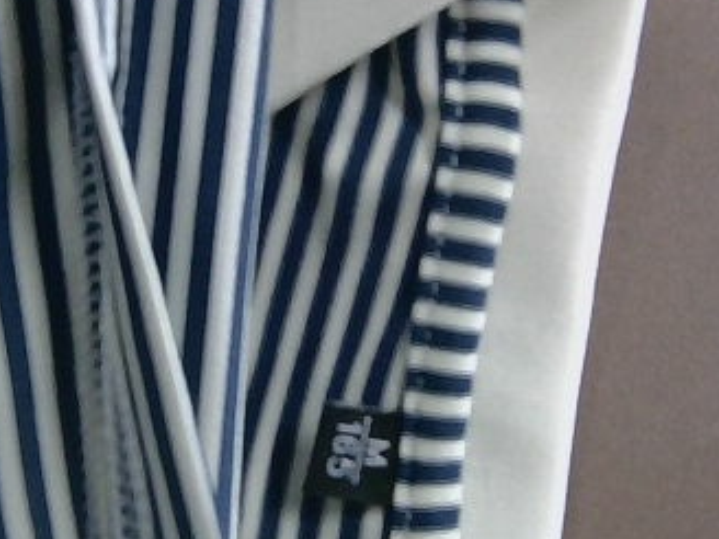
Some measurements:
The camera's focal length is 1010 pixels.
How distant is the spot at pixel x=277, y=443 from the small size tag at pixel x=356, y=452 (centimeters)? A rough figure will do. 1 centimeter
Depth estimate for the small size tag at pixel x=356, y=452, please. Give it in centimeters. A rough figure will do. 15 centimeters
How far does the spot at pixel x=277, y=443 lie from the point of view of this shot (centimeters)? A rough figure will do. 15 centimeters
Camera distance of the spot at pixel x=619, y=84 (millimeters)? 154 millimeters
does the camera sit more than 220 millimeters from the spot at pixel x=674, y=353 nope
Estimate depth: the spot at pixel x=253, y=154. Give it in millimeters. 136 millimeters
